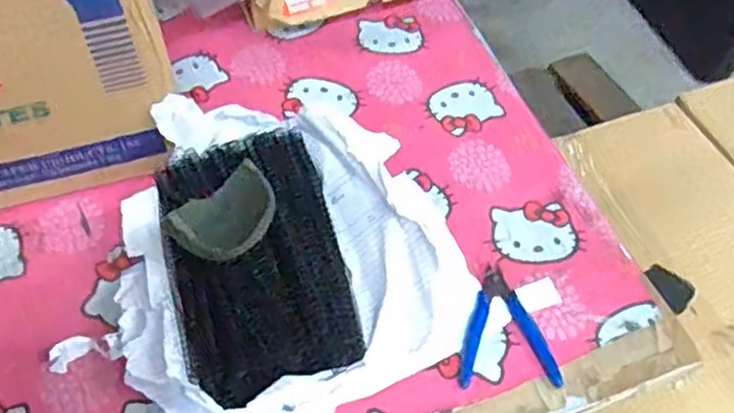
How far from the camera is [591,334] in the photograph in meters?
0.61

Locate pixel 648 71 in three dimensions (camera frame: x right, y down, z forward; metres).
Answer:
(0.679, -0.326, 1.665)

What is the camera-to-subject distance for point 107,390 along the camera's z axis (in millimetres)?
567

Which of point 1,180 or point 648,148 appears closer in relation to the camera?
point 1,180

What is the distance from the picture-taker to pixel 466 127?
759 millimetres

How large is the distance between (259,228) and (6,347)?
24.9cm

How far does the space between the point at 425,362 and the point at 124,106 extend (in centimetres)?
35.3

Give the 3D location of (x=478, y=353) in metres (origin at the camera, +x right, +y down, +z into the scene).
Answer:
(0.096, 0.127, 0.594)

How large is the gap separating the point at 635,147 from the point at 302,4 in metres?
0.53

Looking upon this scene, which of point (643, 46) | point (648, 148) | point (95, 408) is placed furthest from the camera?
point (643, 46)

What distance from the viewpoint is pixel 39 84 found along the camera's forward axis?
58.6 cm

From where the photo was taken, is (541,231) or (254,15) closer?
(541,231)

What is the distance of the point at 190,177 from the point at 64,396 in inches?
8.51

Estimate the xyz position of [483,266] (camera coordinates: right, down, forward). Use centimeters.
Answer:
(10.9, 5.6, 64.8)

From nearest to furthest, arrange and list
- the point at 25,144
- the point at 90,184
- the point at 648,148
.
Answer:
1. the point at 25,144
2. the point at 90,184
3. the point at 648,148

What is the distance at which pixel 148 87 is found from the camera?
0.62 metres

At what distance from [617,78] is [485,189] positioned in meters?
1.14

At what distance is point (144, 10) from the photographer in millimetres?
562

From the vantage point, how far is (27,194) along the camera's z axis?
2.219 feet

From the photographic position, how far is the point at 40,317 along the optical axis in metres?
0.61

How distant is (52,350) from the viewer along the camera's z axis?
0.58 metres

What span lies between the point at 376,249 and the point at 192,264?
6.04 inches

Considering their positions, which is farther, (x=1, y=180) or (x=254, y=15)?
(x=254, y=15)
